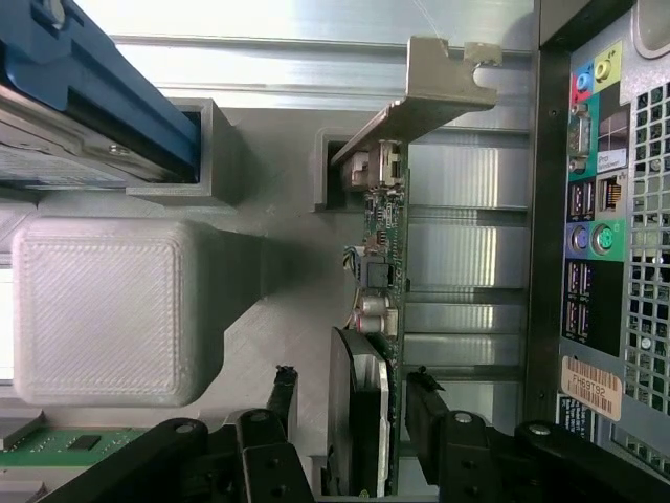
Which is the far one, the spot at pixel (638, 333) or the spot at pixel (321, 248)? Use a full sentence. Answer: For the spot at pixel (638, 333) versus the spot at pixel (321, 248), the deeper object is the spot at pixel (321, 248).
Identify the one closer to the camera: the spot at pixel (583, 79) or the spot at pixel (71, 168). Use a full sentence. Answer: Of the spot at pixel (583, 79) and the spot at pixel (71, 168), the shallower in depth is the spot at pixel (71, 168).
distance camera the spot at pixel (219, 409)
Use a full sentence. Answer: The camera sees the spot at pixel (219, 409) at a depth of 20.2 centimetres.
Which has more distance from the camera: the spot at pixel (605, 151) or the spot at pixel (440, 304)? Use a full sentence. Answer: As for the spot at pixel (440, 304) and the spot at pixel (605, 151), the farther away is the spot at pixel (440, 304).
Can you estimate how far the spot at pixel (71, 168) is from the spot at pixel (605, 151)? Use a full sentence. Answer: A straight line from the spot at pixel (605, 151) to the spot at pixel (71, 168) would be 20.0 centimetres long.
